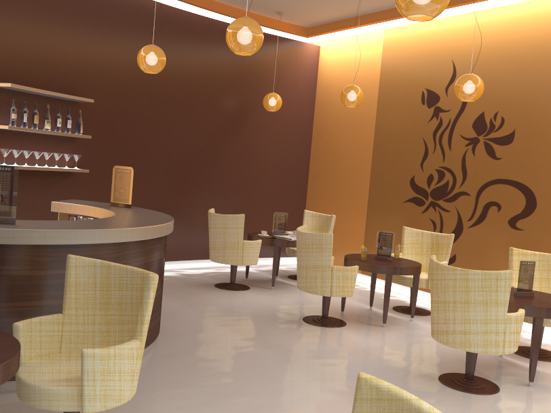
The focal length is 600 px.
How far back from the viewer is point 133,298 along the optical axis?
134 inches

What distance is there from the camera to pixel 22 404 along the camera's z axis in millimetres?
3777

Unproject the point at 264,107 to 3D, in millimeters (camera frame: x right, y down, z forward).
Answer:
(-163, -1524, 9241)

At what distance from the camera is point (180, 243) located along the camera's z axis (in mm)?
9087

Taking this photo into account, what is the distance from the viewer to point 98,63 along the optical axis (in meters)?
7.67

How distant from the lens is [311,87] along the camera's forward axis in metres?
10.4

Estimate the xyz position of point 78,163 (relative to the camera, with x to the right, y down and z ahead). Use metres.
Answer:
(-2.50, -0.55, 7.58)

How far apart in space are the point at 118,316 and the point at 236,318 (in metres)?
3.03

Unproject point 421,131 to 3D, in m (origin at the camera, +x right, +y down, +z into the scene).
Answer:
(2.05, -1.06, 8.55)

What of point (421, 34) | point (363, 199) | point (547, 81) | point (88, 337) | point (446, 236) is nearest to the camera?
point (88, 337)

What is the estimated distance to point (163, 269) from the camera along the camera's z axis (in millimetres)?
5171

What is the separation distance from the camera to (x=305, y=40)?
10.4 metres

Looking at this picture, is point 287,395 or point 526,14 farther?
point 526,14

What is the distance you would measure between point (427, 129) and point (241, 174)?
3.02 meters

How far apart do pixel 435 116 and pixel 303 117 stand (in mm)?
2688

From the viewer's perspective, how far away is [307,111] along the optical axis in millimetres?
10418

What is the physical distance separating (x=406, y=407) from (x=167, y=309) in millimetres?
5027

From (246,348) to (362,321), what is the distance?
185 cm

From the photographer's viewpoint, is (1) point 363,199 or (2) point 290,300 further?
(1) point 363,199

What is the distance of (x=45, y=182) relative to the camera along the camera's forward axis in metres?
7.16

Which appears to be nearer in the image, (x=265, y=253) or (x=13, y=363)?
(x=13, y=363)

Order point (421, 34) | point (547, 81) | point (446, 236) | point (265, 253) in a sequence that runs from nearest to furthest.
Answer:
point (547, 81) → point (446, 236) → point (421, 34) → point (265, 253)

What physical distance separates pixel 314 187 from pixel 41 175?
4812 mm
